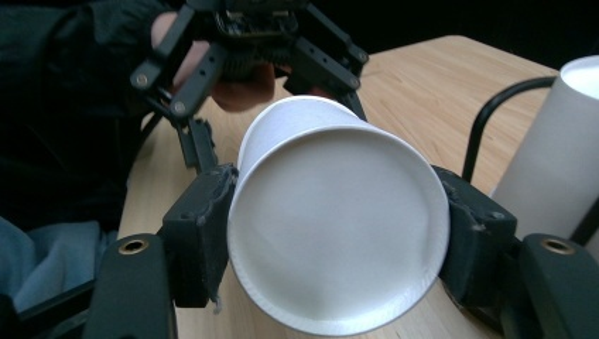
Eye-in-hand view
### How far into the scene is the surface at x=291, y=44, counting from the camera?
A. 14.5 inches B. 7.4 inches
B

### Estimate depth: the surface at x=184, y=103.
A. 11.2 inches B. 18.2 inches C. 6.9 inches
C

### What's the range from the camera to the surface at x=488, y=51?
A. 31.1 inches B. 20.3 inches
B

